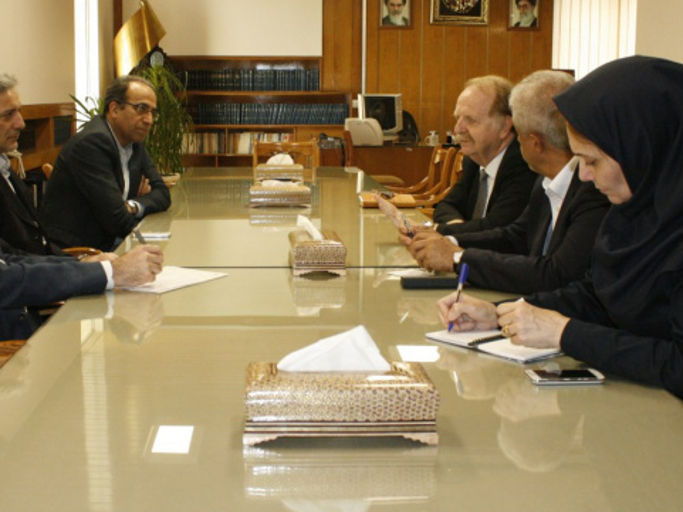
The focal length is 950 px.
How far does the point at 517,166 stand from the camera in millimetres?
3536

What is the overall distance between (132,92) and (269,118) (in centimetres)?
666

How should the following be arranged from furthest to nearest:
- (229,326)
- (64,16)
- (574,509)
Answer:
1. (64,16)
2. (229,326)
3. (574,509)

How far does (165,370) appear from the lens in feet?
5.58

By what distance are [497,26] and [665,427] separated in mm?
10883

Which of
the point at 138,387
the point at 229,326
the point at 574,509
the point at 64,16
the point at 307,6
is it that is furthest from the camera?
the point at 307,6

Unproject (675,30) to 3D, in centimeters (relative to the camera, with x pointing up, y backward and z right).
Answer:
(139, -594, 204)

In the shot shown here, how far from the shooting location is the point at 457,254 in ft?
8.73

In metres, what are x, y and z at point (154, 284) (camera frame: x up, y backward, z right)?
(-0.08, -2.47, -0.49)

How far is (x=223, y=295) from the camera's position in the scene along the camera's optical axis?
2.36 metres

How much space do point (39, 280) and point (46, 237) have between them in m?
1.36

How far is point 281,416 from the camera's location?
4.33ft

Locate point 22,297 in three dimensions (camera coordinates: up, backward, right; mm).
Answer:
(-107, -2398, -825)

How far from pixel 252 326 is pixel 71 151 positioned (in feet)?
8.48

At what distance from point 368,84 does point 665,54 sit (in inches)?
230

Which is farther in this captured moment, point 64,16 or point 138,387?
point 64,16

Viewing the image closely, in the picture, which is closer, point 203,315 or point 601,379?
point 601,379

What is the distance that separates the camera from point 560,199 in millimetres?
2708

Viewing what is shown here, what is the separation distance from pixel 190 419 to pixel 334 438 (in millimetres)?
239

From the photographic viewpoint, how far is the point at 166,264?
9.27 ft

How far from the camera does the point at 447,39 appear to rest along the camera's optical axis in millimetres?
11770

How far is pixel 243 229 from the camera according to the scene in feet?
11.8

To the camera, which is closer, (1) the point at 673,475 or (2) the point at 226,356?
(1) the point at 673,475
